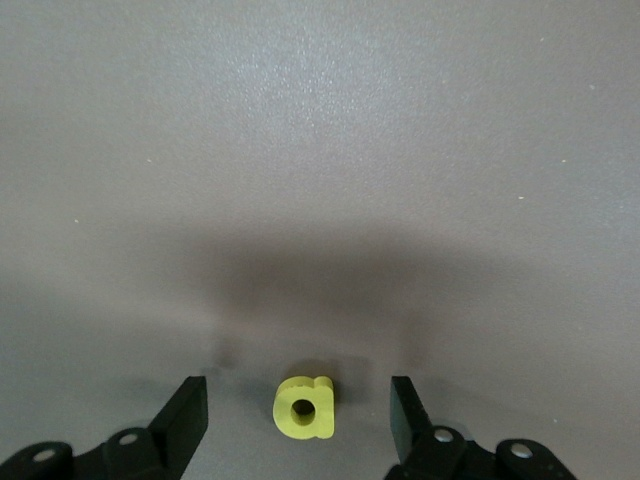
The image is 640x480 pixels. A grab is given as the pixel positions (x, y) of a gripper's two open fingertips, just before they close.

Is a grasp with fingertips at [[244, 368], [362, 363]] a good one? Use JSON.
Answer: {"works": false, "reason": "slips"}

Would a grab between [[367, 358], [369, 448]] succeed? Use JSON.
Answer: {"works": false, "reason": "misses"}

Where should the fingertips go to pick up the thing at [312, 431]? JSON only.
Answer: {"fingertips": [[249, 403], [360, 403]]}

